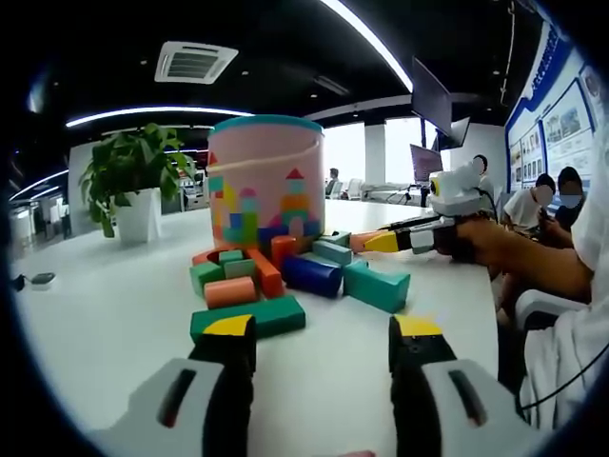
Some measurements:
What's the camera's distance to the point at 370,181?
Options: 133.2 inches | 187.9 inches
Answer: 187.9 inches
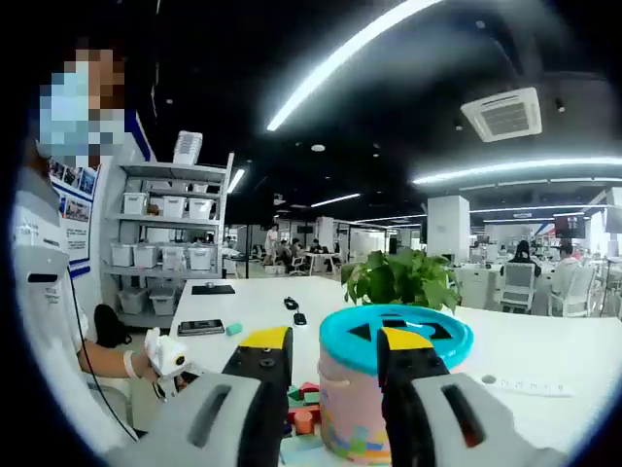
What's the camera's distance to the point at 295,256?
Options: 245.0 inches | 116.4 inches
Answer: 245.0 inches
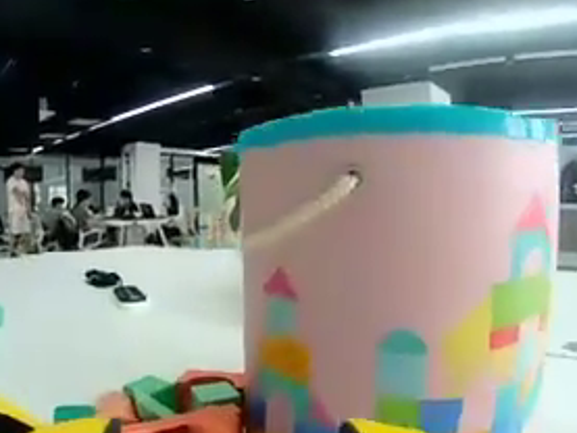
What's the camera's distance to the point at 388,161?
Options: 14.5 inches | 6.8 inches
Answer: 6.8 inches
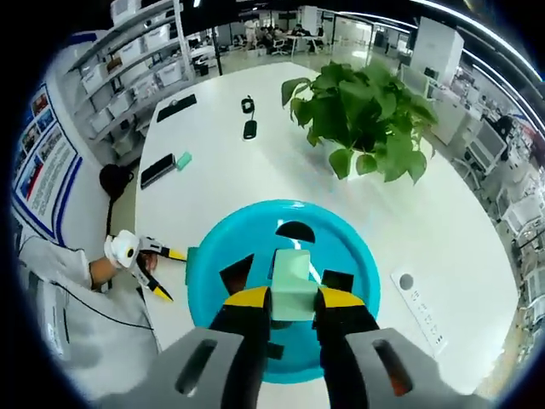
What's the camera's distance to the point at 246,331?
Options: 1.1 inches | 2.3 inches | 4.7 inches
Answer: 2.3 inches
